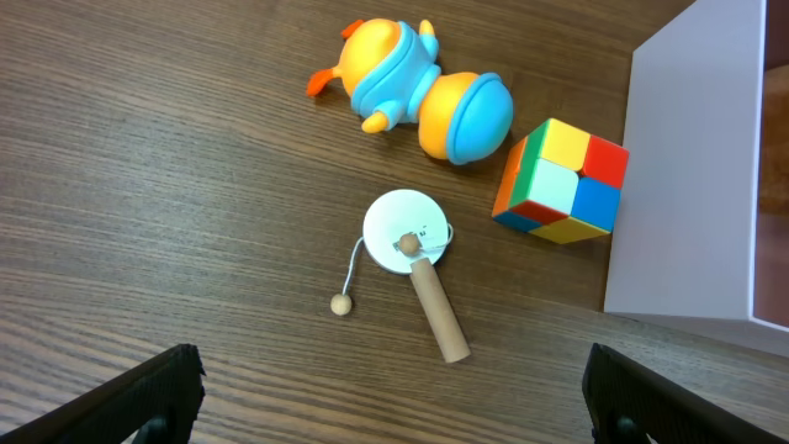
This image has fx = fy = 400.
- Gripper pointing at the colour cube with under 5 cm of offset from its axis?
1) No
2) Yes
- 1
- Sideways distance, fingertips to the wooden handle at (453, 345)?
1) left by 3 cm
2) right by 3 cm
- 2
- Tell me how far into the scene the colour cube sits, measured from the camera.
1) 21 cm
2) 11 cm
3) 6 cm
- 1
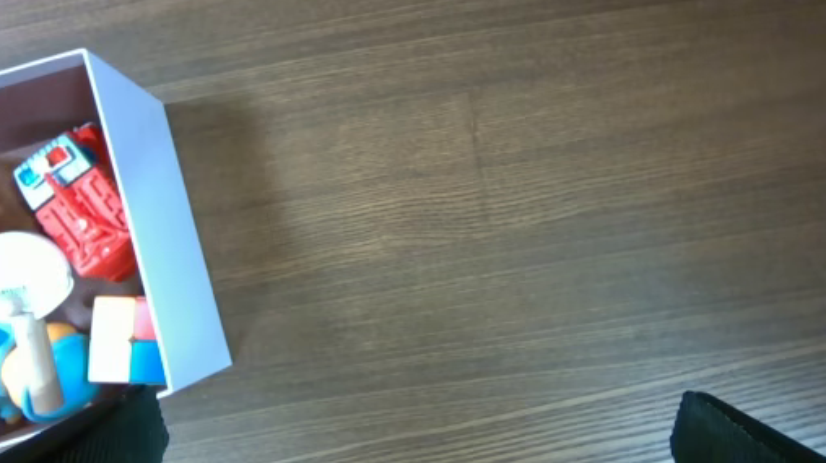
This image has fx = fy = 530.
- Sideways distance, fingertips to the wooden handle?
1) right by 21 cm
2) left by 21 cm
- 2
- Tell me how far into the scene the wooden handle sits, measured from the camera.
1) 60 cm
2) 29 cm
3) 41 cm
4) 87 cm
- 2
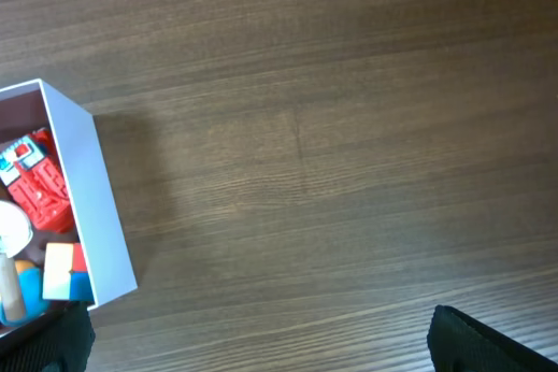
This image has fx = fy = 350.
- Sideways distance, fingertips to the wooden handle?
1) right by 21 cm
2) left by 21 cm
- 2
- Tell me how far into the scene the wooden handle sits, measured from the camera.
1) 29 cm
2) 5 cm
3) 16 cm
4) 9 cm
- 1
